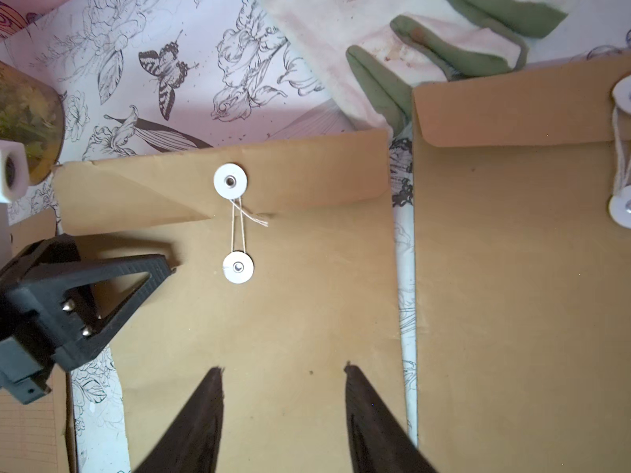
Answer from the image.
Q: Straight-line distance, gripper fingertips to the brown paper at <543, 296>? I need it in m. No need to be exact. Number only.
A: 0.19
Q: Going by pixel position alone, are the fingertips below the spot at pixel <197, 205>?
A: yes
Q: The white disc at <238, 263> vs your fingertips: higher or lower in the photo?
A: higher
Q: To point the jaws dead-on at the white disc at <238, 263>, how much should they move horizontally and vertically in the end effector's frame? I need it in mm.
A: left: 37, then down: 26
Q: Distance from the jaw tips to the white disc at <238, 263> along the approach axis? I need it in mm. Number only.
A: 114
